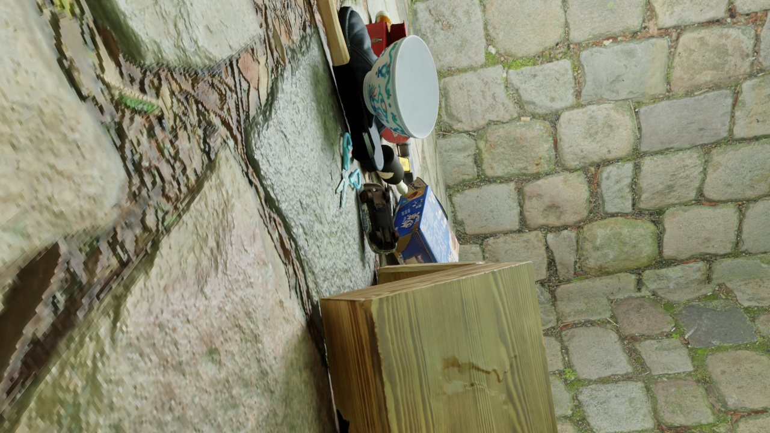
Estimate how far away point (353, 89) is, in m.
0.85
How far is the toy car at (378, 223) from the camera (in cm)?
83.0
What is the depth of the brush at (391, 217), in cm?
107.0
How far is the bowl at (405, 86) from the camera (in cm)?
80.2
